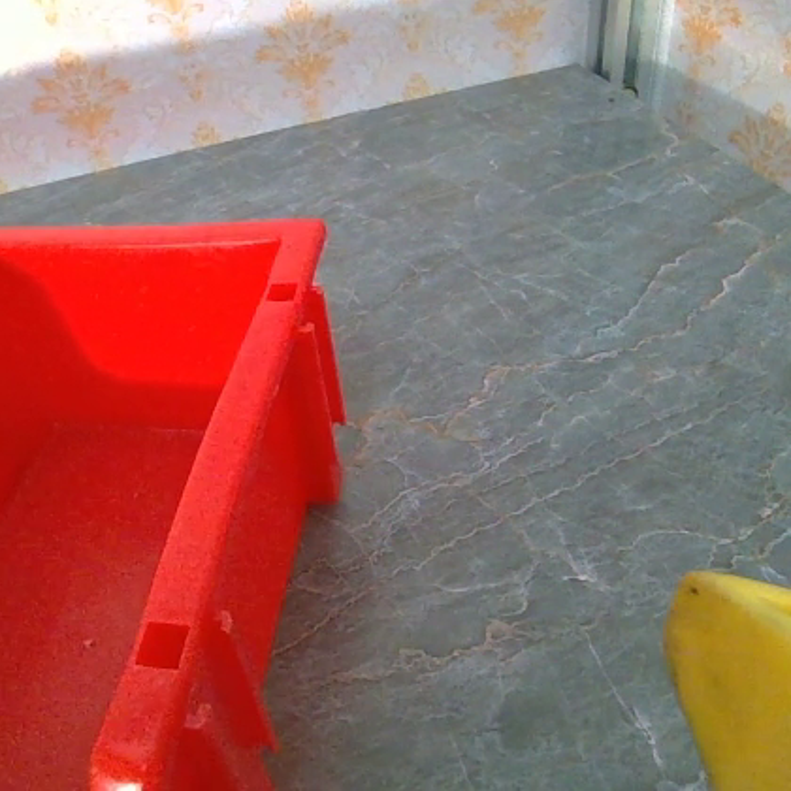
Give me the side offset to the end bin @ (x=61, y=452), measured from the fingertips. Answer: 80 mm to the left to line up with the end bin @ (x=61, y=452).
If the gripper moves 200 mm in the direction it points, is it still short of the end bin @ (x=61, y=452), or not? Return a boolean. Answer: false
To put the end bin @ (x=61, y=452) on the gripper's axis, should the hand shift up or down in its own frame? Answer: For pointing at the end bin @ (x=61, y=452), the required vertical shift in gripper coordinates is down.
